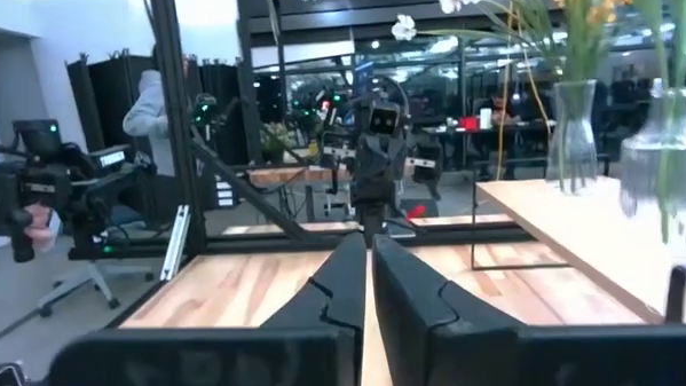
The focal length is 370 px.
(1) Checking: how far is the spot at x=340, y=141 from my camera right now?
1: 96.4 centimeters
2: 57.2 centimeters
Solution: 2: 57.2 centimeters
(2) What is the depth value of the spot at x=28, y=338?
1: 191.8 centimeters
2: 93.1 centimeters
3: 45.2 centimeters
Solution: 1: 191.8 centimeters
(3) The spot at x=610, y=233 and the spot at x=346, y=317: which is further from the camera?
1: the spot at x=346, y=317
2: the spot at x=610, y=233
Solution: 2: the spot at x=610, y=233
